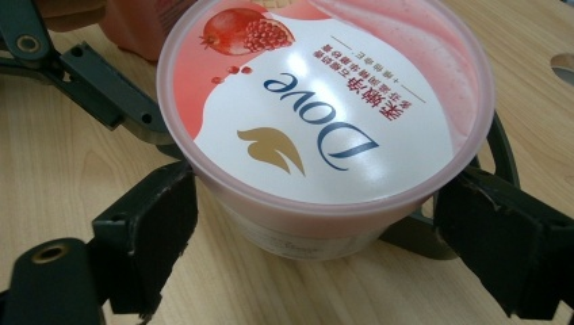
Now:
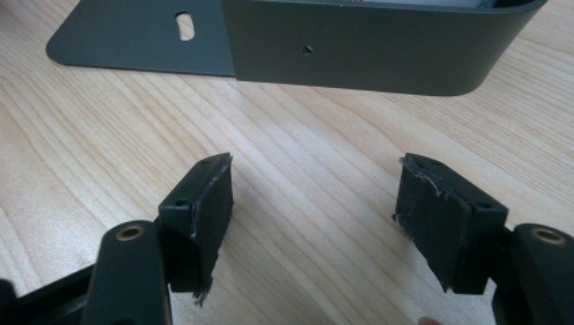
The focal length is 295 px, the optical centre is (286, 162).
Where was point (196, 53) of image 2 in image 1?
hidden
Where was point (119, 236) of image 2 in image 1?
on the gripper
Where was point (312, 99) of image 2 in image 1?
hidden
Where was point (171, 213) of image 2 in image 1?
on the gripper
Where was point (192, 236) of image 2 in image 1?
on the gripper
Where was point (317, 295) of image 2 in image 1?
out of view
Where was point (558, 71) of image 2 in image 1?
hidden
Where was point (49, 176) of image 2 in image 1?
hidden
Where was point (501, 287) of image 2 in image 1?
on the gripper
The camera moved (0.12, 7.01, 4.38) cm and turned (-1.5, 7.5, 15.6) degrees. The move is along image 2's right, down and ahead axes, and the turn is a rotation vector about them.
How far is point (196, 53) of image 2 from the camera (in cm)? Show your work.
Same point in image 1: hidden, so can't triangulate
Depth ≈ 14.6 cm
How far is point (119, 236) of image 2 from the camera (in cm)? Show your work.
Same point in image 1: it moves with the camera, so can't triangulate
Depth ≈ 5.7 cm
